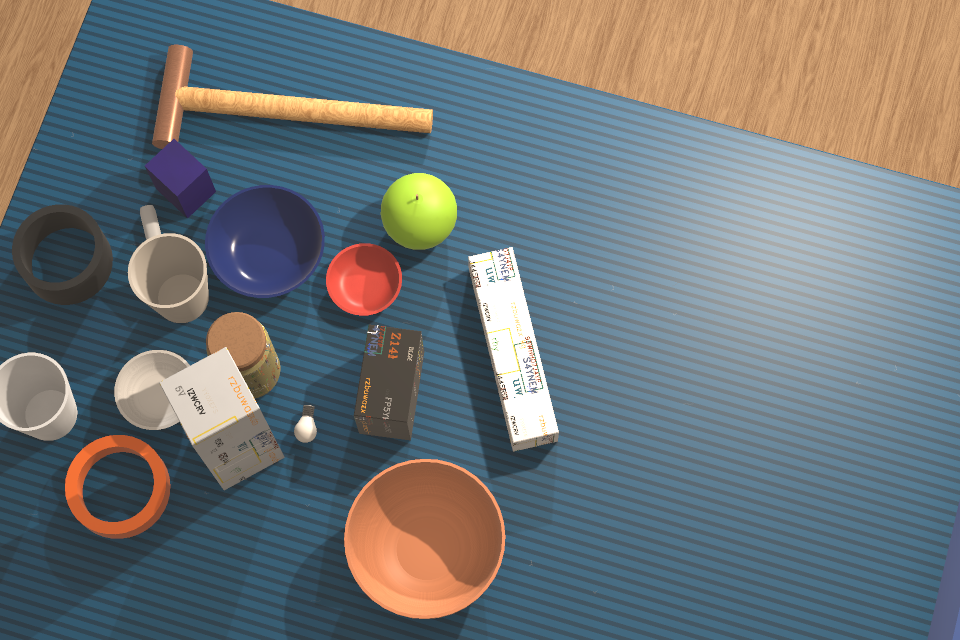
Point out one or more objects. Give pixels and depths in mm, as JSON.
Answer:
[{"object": "block", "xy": [180, 178], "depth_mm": 1852}, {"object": "bulb", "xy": [306, 425], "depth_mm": 1818}]

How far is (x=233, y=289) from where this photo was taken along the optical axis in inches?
72.78

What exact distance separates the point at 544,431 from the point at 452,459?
0.333 feet

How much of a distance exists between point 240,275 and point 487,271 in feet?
0.842

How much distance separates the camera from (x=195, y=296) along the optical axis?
1794 mm

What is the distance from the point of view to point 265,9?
1.978 meters

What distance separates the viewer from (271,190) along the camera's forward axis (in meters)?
1.884

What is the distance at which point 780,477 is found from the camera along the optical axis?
5.969ft

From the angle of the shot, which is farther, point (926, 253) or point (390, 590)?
point (926, 253)

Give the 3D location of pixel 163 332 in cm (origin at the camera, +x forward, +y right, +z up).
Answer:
(187.1, -32.5, -1.3)

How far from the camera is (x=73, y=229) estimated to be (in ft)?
6.253

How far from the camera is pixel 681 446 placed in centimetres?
183.0

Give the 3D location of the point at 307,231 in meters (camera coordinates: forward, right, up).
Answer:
(1.889, -0.179, 0.092)

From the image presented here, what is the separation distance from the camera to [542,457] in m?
1.828

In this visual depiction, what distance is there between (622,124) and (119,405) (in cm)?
59.9

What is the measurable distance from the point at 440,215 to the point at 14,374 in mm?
449

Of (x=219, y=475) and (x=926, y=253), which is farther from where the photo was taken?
(x=926, y=253)
